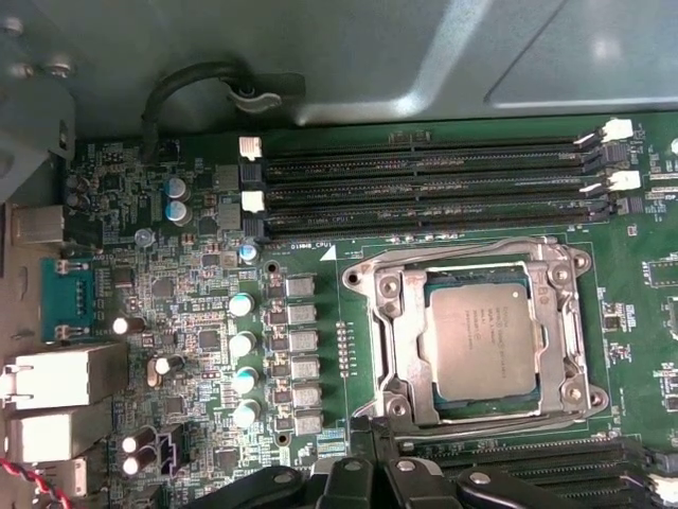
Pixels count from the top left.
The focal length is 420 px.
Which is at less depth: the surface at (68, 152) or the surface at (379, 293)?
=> surface at (68, 152)
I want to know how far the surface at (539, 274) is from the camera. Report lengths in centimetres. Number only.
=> 16.5
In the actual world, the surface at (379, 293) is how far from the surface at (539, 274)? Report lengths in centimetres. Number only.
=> 6.4
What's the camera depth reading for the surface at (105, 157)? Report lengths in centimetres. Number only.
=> 16.8
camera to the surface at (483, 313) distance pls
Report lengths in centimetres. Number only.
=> 16.1
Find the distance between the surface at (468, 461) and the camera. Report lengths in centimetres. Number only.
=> 16.1
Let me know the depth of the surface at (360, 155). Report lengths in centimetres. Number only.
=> 17.1
